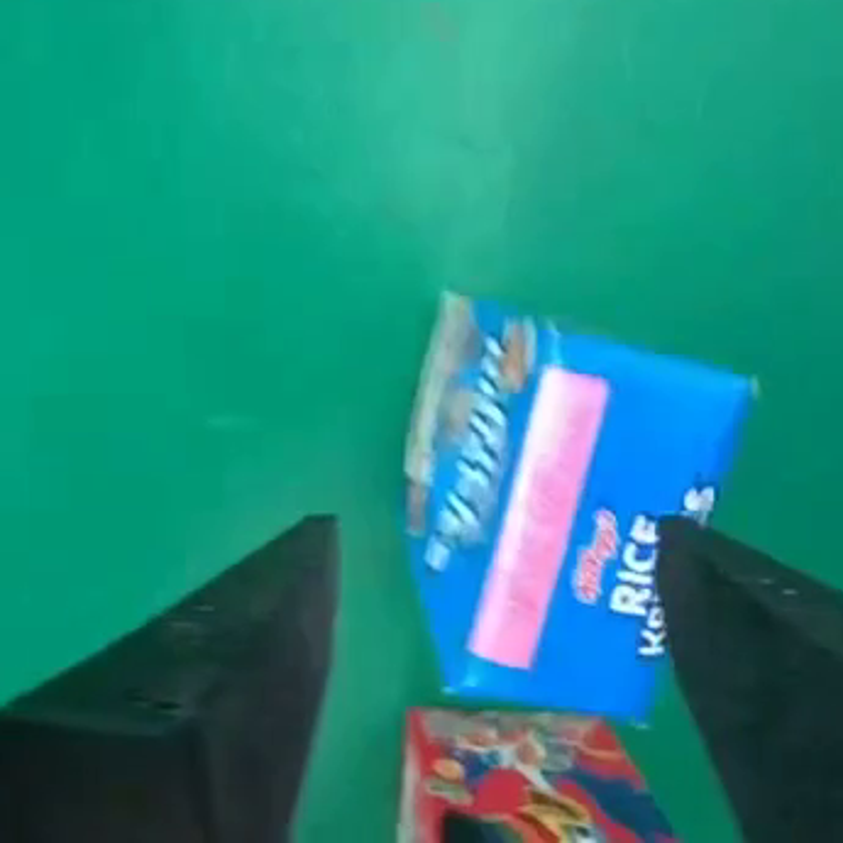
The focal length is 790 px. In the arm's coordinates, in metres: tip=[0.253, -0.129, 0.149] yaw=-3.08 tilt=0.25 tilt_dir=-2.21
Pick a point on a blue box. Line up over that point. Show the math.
Blue box: at (580, 502)
Where the gripper would land: (383, 398)
Error right in the image ≈ 0.022 m
Error up in the image ≈ -0.002 m
Image right, in the arm's axes = (cos(yaw), sin(yaw)) = (cos(-3.08), sin(-3.08)) = (-0.998, -0.062)
Image up, in the arm's axes = (-sin(yaw), cos(yaw)) = (0.062, -0.998)
Move = error right × image right + error up × image up = 0.022 × (-0.998, -0.062) + (-0.002) × (0.062, -0.998) = (-0.022, 0.001) m
New position = tip + move = (0.253, -0.129) + (-0.022, 0.001) = (0.231, -0.128) m
Distance to move = √((-0.022)² + 0.001²) = 0.022 m
Lined up to begin with (within 0.02 m)? 0.022 ≥ 0.02, so no
